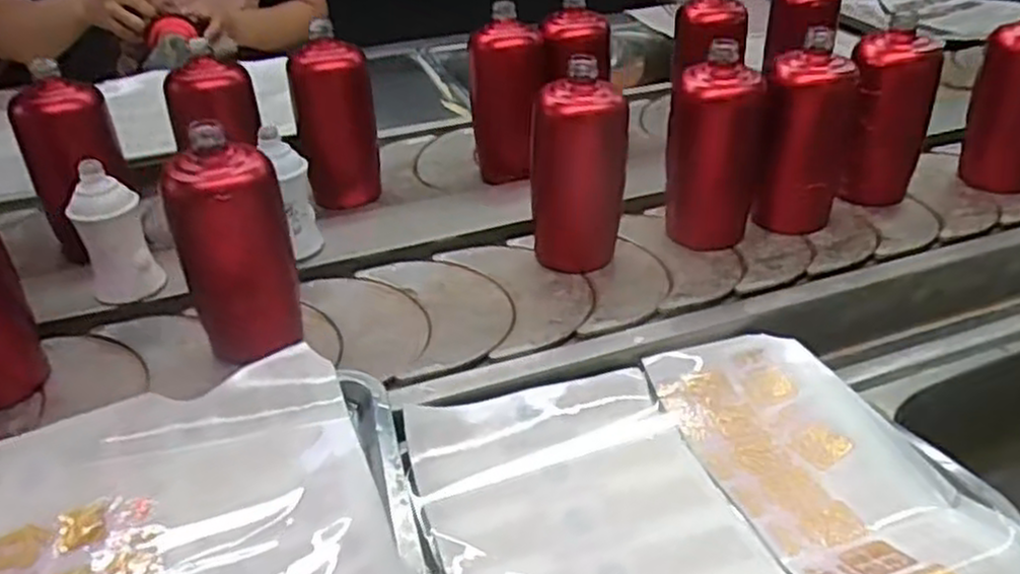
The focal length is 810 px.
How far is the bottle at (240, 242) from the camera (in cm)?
61.9
